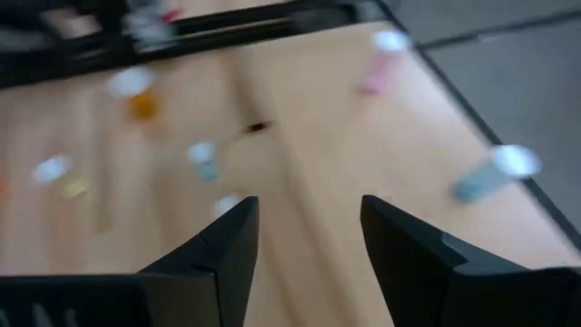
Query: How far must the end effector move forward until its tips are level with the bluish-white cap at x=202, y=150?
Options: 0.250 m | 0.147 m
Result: 0.250 m
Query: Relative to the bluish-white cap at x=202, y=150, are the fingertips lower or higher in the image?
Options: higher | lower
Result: lower
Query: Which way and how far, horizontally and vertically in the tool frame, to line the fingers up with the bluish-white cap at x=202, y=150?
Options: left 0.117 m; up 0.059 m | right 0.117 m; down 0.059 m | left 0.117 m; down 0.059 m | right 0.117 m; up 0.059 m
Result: left 0.117 m; down 0.059 m
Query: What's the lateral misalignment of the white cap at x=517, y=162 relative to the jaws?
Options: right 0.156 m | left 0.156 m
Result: right 0.156 m
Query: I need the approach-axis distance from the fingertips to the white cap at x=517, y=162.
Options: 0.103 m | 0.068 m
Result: 0.103 m
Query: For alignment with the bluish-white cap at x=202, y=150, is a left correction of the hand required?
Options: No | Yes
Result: Yes
